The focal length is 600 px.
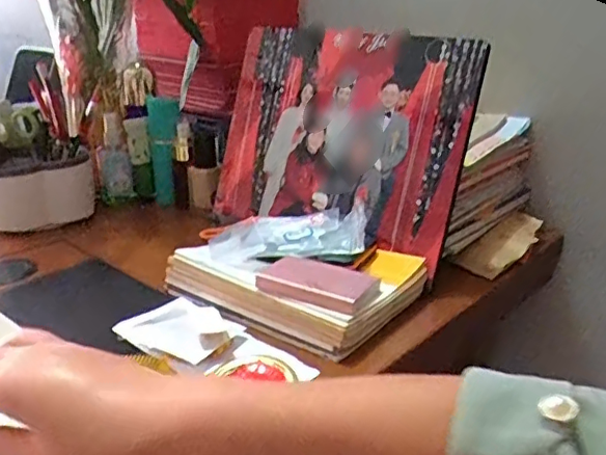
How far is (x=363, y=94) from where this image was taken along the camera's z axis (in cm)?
63.0

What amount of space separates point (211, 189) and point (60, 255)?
0.190m

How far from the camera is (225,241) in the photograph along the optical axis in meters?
0.602

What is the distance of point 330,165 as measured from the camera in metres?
0.649

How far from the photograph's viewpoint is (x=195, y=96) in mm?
873

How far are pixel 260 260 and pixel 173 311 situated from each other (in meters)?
0.095

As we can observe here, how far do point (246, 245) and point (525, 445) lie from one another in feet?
1.145

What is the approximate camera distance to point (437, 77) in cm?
57.2

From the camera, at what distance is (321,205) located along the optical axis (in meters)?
0.646

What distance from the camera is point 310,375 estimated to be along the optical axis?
467mm

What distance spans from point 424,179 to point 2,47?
1.397m

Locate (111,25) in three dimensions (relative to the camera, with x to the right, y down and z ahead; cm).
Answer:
(-25.0, -26.4, 80.2)

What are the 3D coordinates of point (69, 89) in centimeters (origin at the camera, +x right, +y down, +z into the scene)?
(-31.5, -18.5, 83.0)

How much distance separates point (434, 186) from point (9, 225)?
50.8cm

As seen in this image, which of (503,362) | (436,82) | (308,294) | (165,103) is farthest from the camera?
(165,103)

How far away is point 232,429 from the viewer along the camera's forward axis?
12.88 inches

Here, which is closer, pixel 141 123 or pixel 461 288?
pixel 461 288

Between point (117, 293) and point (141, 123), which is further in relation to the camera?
point (141, 123)

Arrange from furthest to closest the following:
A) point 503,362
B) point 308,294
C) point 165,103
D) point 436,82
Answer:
point 165,103 → point 503,362 → point 436,82 → point 308,294

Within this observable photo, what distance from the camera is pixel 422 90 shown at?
580 millimetres

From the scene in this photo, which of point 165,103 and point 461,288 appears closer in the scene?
point 461,288

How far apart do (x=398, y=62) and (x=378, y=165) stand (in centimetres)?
10.3

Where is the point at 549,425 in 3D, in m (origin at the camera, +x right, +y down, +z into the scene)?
(0.121, 0.097, 0.292)
